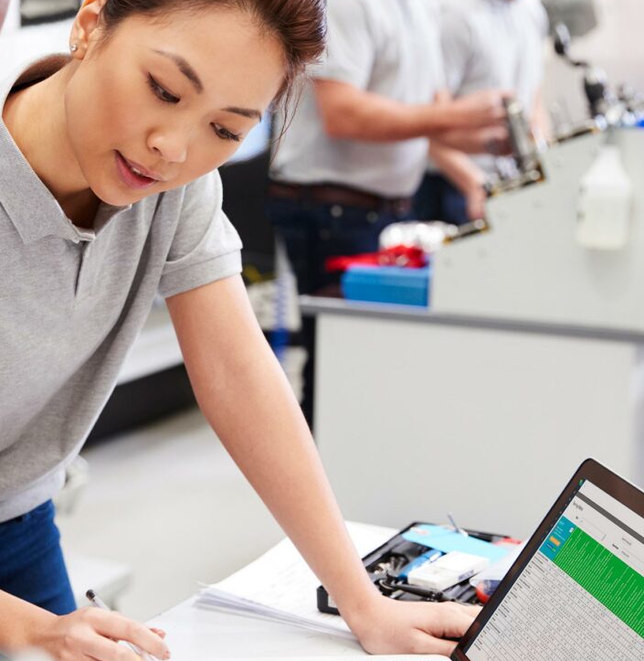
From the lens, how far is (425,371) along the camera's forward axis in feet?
8.59

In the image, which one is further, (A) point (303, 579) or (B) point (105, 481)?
(B) point (105, 481)

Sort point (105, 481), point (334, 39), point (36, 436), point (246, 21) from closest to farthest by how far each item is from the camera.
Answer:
point (246, 21)
point (36, 436)
point (334, 39)
point (105, 481)

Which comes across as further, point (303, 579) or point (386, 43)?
point (386, 43)

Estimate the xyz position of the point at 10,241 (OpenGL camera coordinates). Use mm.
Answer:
(-301, 86, -1179)

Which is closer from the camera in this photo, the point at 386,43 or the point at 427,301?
the point at 427,301

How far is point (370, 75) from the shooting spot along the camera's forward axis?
324cm

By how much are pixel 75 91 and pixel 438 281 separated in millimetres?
1545

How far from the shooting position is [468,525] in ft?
8.49

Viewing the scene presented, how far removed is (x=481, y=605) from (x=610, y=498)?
0.29 metres

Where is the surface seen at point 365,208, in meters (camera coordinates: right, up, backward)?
(0.12, 0.33, -3.29)

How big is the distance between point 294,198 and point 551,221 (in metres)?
0.94

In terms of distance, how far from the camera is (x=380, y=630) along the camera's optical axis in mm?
1226

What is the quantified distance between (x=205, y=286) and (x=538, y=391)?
1.34m

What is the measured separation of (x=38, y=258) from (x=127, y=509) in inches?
90.1

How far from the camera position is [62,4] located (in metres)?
3.15

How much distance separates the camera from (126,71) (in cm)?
109

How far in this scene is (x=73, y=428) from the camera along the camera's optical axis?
135 centimetres

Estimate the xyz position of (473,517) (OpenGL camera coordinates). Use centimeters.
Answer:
(32, -39, -260)

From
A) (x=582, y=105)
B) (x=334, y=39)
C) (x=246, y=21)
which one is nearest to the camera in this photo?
(x=246, y=21)

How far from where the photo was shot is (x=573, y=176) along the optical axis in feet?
8.09

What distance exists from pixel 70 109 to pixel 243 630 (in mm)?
556

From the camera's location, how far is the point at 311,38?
1.15m
